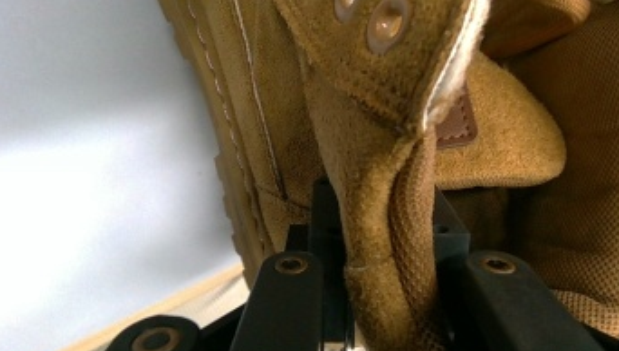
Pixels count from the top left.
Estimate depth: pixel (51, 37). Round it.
The estimated depth of pixel (51, 37) from the camera is 0.18 m.

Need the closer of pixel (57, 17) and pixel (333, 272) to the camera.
Checking pixel (57, 17) against pixel (333, 272), the one with less depth is pixel (333, 272).

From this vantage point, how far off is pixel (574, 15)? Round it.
The camera is separated from pixel (574, 15) by 0.14 m.

